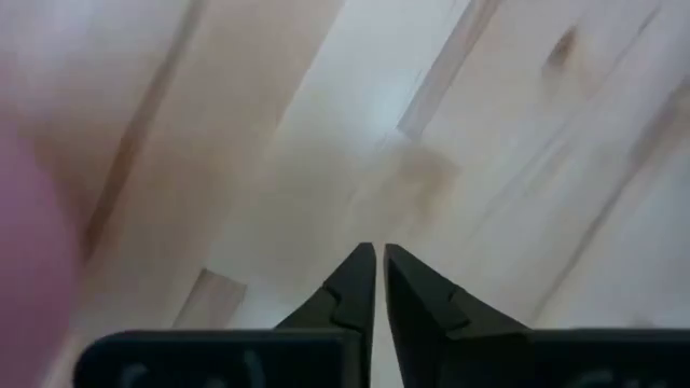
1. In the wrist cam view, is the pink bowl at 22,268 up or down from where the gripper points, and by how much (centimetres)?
2.3 cm down.
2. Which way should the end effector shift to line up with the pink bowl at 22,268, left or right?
Left.
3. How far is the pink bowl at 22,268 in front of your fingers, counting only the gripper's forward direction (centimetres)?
About 2.9 cm.
